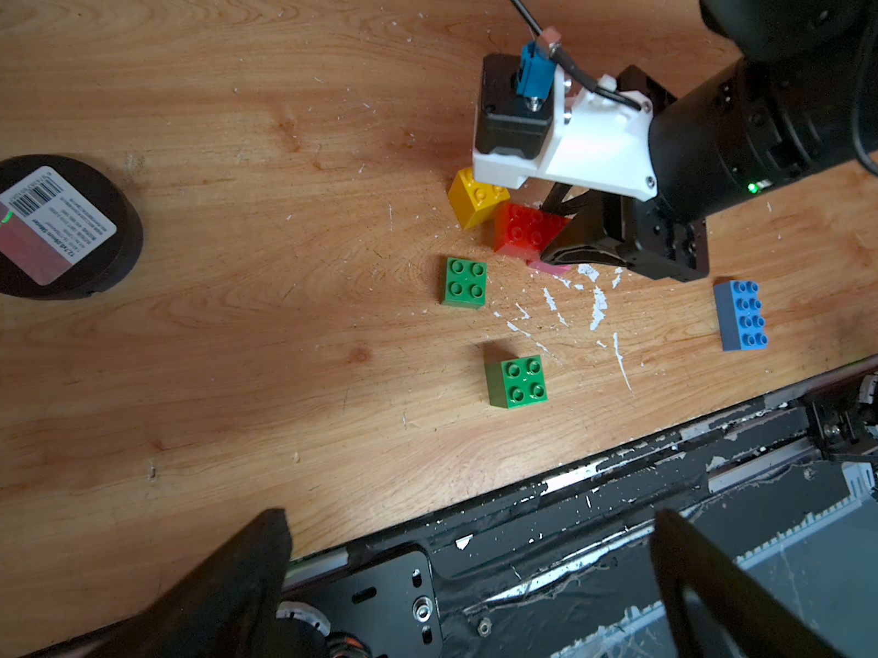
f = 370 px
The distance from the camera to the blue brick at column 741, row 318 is 34.7 cm.
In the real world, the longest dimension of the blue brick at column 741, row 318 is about 6.1 cm.
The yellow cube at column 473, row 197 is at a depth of 27.5 cm.
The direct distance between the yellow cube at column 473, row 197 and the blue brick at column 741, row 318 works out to 27.6 cm.
